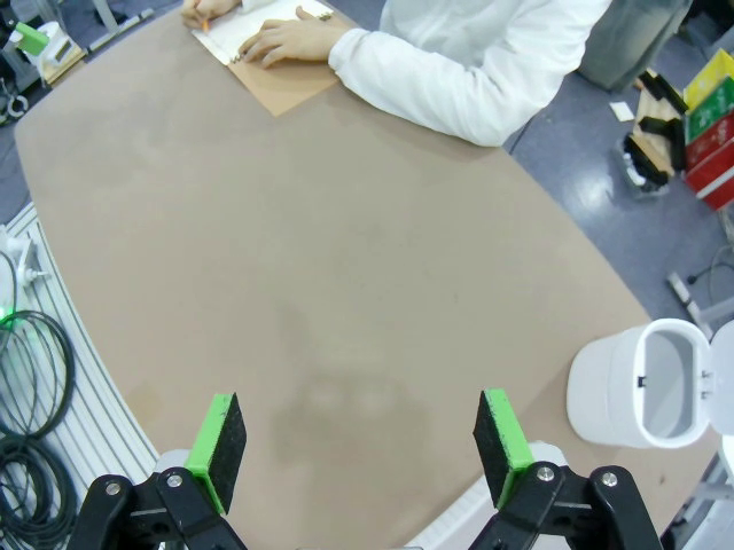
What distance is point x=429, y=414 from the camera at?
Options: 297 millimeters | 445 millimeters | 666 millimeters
445 millimeters
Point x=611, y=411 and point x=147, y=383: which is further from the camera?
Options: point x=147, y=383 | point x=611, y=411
point x=147, y=383
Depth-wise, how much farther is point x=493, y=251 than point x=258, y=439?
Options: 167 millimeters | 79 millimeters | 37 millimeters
79 millimeters
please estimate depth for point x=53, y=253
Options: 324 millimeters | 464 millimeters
464 millimeters
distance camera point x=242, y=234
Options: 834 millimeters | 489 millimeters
489 millimeters
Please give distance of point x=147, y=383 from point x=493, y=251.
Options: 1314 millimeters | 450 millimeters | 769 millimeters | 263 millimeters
450 millimeters
